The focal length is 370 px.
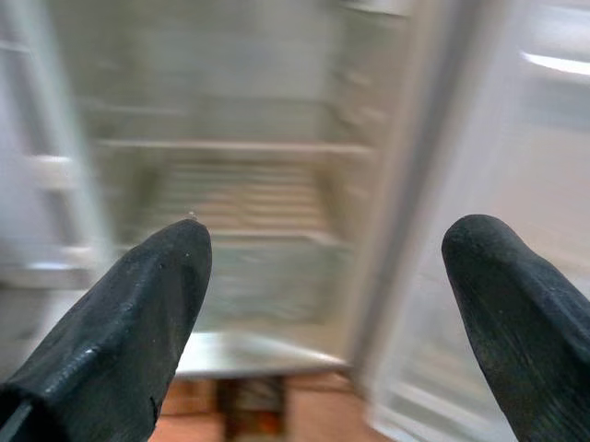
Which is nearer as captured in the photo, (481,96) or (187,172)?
(481,96)

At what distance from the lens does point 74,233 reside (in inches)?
17.59

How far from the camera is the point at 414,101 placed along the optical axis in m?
0.450

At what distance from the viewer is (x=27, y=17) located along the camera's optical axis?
0.328 metres

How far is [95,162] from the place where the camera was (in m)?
0.458

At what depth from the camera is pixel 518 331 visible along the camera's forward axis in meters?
0.071

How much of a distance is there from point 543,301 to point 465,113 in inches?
13.97

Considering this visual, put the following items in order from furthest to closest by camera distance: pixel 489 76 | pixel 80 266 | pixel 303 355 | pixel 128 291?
pixel 303 355 → pixel 80 266 → pixel 489 76 → pixel 128 291

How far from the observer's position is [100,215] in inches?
18.91

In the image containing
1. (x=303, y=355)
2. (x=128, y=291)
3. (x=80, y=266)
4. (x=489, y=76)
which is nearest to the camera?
(x=128, y=291)

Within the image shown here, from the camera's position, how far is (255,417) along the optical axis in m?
0.848

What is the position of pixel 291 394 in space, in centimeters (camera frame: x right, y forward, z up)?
(-0.5, 70.9, -33.4)

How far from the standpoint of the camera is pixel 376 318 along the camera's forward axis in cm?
55.6

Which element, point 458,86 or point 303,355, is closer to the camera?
point 458,86

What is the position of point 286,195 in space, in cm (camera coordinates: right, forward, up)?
(-1.6, 74.7, 4.3)

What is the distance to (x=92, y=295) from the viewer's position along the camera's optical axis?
64mm

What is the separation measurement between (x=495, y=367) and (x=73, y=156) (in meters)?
0.444

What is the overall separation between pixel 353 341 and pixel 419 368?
166mm

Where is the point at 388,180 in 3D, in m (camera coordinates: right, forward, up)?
(0.128, 0.512, 0.051)

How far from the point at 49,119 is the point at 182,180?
402mm

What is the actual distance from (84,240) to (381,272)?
386mm

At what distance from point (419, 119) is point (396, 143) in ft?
0.178

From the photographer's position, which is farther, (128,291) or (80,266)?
(80,266)
